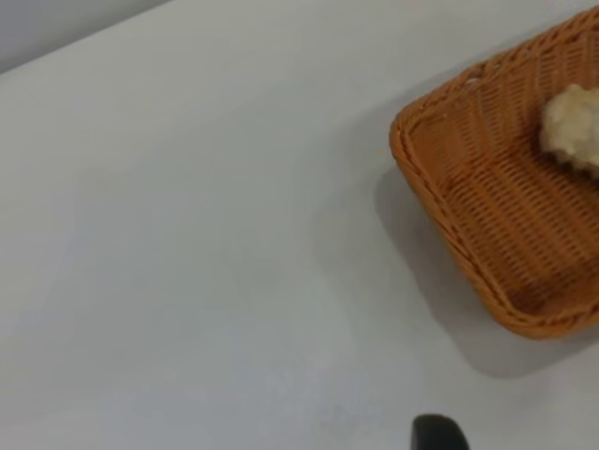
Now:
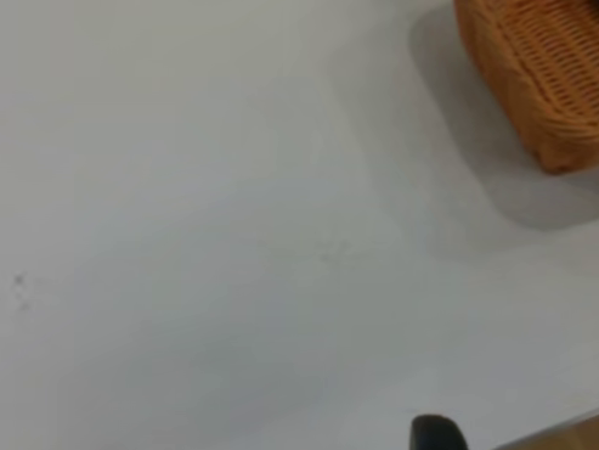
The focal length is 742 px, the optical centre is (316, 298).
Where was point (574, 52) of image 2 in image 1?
[523, 209]
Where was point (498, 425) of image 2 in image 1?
out of view
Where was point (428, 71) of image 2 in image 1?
[393, 233]
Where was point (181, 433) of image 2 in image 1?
out of view
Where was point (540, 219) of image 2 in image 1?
[504, 383]
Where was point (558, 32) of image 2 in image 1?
[508, 188]
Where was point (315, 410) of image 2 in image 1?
out of view
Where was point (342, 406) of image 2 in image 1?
out of view
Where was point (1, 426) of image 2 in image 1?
out of view
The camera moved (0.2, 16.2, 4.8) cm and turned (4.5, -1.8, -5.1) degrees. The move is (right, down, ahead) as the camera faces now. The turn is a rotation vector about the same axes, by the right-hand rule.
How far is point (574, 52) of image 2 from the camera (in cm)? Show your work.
Same point in image 1: (523, 209)
Lens distortion: small
Corrected for the turn = (523, 209) rotated by (-4.5, 1.8, 5.1) degrees = (552, 287)
Disparity in y = 287 - 52 = 235 px
Pixels from centre = 287 - 298 = -11 px
Depth = (focal length * move down - pixels from centre * move ahead) / disparity = (742 * 16.2 - (-11) * 4.8) / 235 = (12020.4 - (-52.8)) / 235 = 12073.2 / 235 = 51.4 cm
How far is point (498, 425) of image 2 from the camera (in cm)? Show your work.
Same point in image 1: out of view, so can't triangulate
Depth ≈ 40.2 cm
